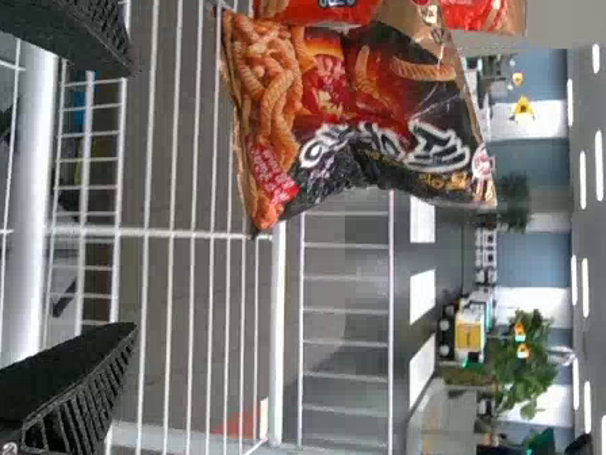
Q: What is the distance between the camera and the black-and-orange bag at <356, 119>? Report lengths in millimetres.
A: 354 millimetres
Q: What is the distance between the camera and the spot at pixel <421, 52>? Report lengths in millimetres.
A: 323 millimetres
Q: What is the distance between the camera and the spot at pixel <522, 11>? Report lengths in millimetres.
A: 393 millimetres
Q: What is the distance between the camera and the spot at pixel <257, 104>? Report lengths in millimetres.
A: 356 millimetres
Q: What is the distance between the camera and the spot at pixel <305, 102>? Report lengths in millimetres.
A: 354 millimetres
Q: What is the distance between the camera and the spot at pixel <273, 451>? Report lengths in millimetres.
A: 433 millimetres
